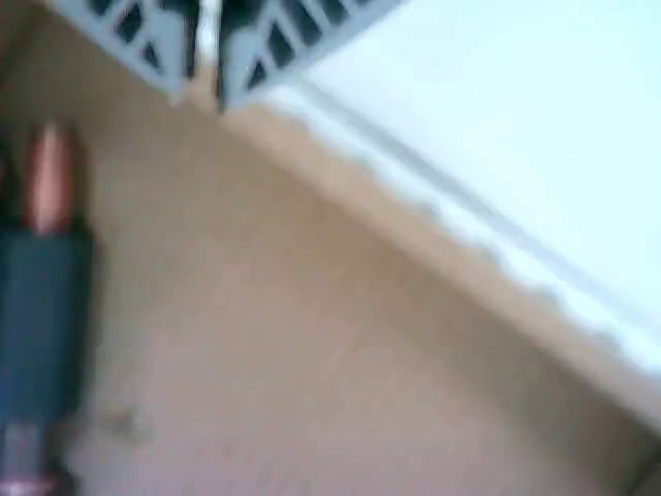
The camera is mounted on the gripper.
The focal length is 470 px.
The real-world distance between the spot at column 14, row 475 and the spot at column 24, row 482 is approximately 5 millimetres.
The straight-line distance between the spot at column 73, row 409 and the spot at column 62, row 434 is 11 millimetres.
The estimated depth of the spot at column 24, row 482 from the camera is 196 millimetres.
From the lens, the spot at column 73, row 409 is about 202 millimetres away.
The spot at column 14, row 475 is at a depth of 196 millimetres.
